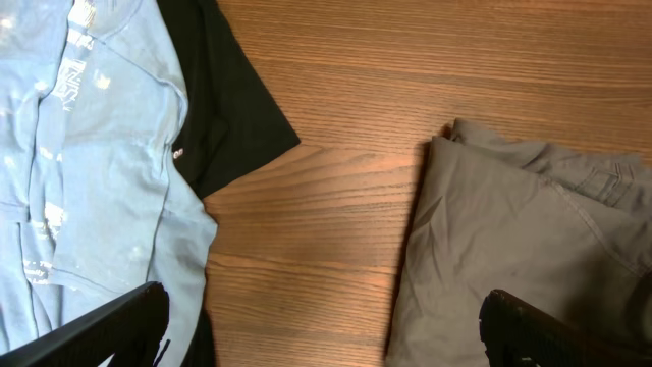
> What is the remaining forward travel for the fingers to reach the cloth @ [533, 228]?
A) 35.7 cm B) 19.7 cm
B)
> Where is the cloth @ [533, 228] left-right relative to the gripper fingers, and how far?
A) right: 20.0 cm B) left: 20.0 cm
A)
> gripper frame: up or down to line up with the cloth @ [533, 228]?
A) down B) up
A)
